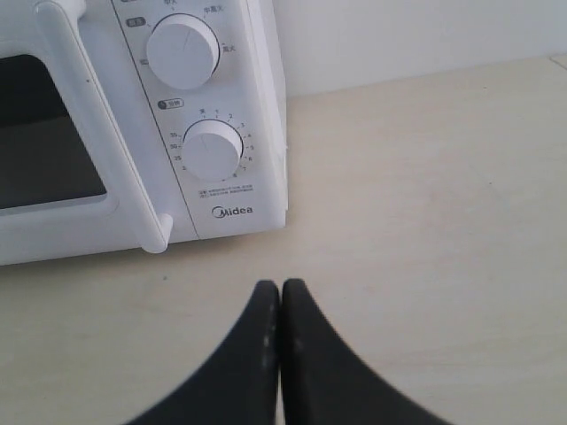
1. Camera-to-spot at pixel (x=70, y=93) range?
Somewhere near 11.2 inches.
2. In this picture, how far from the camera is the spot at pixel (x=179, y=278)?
Roughly 15.5 inches from the viewpoint.
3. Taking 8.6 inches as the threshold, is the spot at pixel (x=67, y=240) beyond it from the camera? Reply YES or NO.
YES
